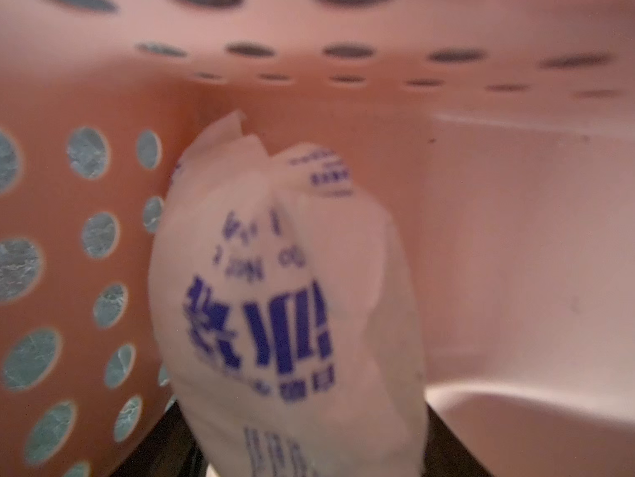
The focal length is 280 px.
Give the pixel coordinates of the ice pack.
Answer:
[281, 286]

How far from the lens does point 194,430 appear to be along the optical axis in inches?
2.61

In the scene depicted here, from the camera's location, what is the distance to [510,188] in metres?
0.081

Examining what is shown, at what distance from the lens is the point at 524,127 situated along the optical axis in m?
0.075

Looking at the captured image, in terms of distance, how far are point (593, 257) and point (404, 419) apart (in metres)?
0.068

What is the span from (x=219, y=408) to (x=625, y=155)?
112 millimetres

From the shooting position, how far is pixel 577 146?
0.074m

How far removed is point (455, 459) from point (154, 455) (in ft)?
0.218

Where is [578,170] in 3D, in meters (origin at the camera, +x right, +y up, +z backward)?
(0.066, 0.016, -0.076)

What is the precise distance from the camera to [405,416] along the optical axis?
2.57 inches

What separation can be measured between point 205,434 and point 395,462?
0.043 metres

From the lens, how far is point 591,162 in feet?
0.247

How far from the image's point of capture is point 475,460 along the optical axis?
6.6 cm

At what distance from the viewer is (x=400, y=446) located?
0.205 feet

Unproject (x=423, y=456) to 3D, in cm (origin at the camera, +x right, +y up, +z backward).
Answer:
(2.3, -4.5, -6.6)
